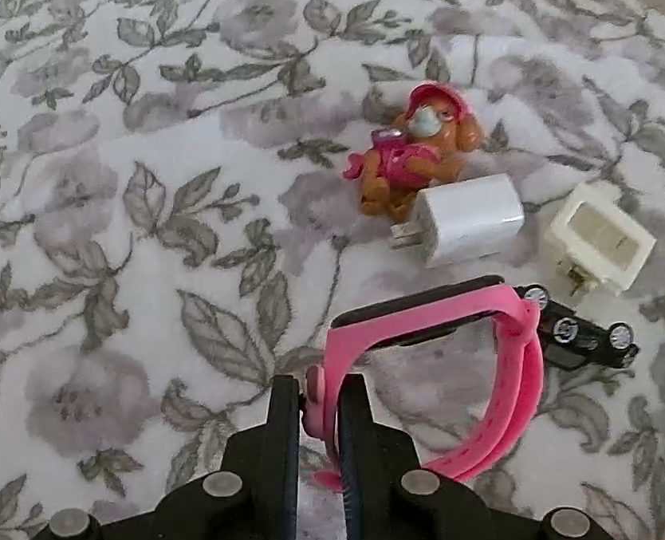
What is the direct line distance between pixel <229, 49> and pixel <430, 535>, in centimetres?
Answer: 32.3
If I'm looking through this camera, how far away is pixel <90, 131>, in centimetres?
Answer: 28.7
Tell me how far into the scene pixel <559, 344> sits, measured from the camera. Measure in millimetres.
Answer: 192
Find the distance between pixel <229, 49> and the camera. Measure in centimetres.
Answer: 31.1
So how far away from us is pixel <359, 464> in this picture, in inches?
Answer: 3.3
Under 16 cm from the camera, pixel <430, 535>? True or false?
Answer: True
